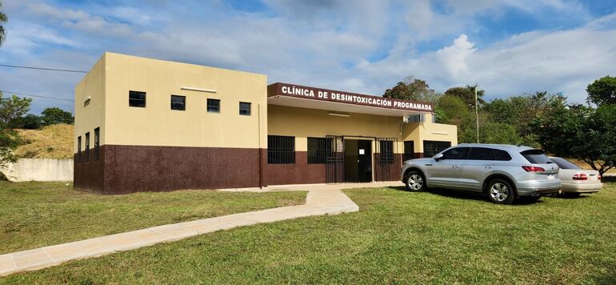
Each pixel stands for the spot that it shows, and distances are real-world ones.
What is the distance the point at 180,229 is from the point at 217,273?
2.66m

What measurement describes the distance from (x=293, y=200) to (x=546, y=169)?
6.34 meters

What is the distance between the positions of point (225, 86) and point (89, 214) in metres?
7.35

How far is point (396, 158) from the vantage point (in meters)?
21.8

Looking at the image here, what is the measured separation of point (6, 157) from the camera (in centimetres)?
2506

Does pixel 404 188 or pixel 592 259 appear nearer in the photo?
pixel 592 259

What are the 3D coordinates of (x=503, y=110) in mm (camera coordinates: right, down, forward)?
(22254, -3686, 48094)

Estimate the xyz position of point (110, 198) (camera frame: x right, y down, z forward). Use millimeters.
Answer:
(-5537, 1577, 11820)

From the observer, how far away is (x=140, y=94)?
13820mm

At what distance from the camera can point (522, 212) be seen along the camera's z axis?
9.18 meters

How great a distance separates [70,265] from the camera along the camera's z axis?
5422mm

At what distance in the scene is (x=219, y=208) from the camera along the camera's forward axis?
9547 millimetres

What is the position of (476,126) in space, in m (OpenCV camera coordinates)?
(14.76, -1.37, 37.06)

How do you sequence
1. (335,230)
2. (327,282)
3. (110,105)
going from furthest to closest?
(110,105) > (335,230) > (327,282)

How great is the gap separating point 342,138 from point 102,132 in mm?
10167

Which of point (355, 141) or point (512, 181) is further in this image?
point (355, 141)

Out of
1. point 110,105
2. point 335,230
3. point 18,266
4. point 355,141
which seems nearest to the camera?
point 18,266

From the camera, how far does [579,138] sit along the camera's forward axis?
20.1 metres

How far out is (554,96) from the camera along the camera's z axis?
1720 inches

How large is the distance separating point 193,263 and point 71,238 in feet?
9.77

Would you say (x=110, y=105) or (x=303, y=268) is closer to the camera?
(x=303, y=268)

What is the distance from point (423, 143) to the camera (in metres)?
22.1

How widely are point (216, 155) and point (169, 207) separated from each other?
520 cm
